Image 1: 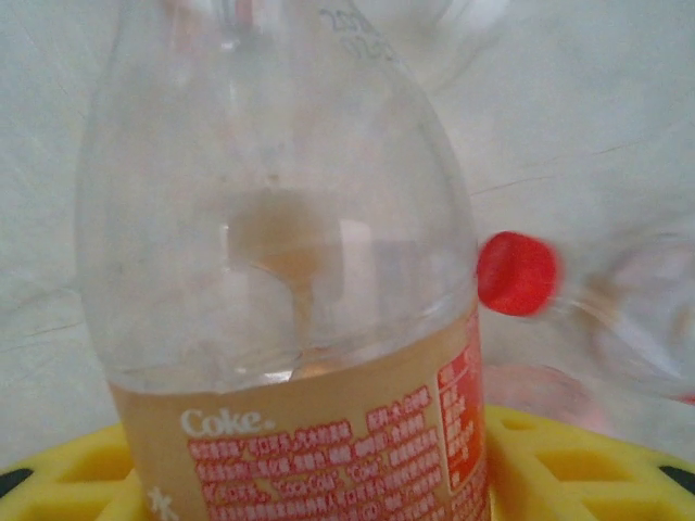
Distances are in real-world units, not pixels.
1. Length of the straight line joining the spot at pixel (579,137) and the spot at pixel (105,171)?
20.3 cm
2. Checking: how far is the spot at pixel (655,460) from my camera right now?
6.4 cm
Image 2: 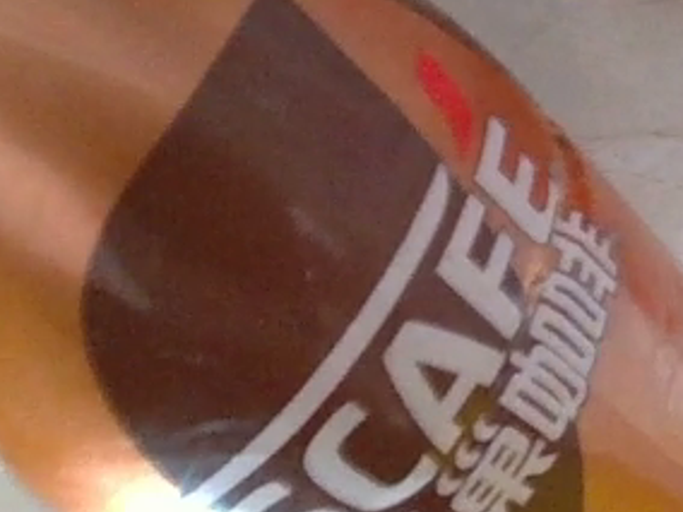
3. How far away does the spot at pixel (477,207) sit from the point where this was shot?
7.1 cm
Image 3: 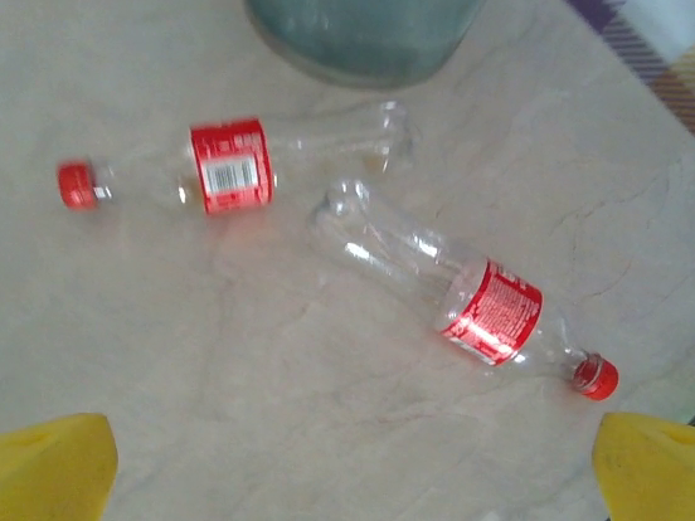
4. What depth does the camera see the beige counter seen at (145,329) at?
32.1 cm
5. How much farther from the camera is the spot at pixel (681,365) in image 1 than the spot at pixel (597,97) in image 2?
3.3 cm
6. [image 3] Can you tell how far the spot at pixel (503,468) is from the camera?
33.5 cm
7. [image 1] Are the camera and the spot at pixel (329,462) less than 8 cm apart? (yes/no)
yes
